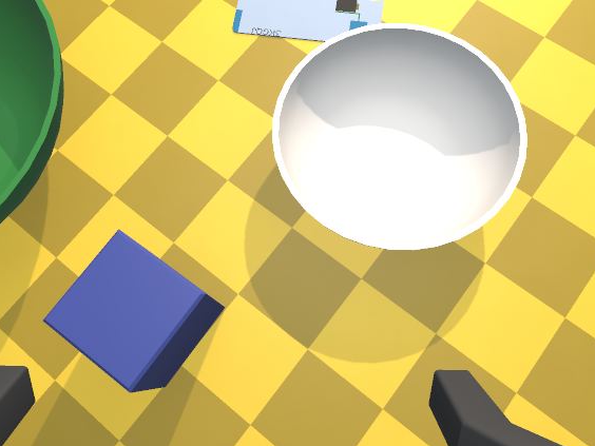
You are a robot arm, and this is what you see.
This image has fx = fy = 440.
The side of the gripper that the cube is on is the left.
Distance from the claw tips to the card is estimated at 227 mm.
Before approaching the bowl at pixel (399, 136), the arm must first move 76 mm to the right and 46 mm up.
